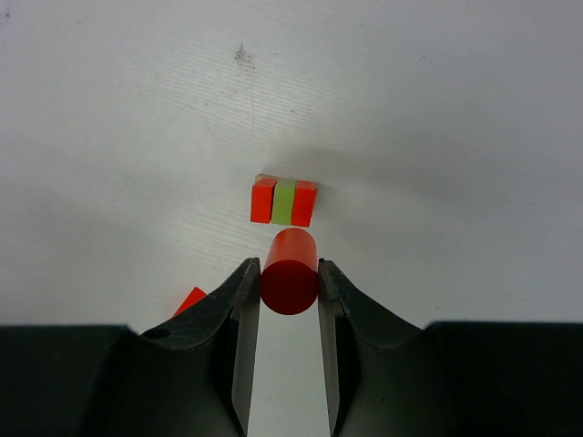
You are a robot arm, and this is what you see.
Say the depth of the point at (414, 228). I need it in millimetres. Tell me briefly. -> The depth of the point at (414, 228) is 307 millimeters.
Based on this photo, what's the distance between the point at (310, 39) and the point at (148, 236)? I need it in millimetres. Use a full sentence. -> A straight line from the point at (310, 39) to the point at (148, 236) would be 214 millimeters long.
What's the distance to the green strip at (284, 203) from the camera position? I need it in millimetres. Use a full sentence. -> Along the camera's viewing axis, the green strip at (284, 203) is 234 millimeters out.
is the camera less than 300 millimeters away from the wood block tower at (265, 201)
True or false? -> true
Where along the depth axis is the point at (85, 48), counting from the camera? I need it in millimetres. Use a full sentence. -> Seen from the camera, the point at (85, 48) lies at a depth of 287 millimeters.
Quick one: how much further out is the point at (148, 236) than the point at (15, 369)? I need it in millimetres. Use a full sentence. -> Depth-wise, the point at (148, 236) exceeds the point at (15, 369) by 288 millimeters.
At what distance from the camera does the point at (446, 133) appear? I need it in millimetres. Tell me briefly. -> The depth of the point at (446, 133) is 289 millimeters.
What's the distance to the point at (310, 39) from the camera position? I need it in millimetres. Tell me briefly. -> The point at (310, 39) is at a depth of 279 millimeters.
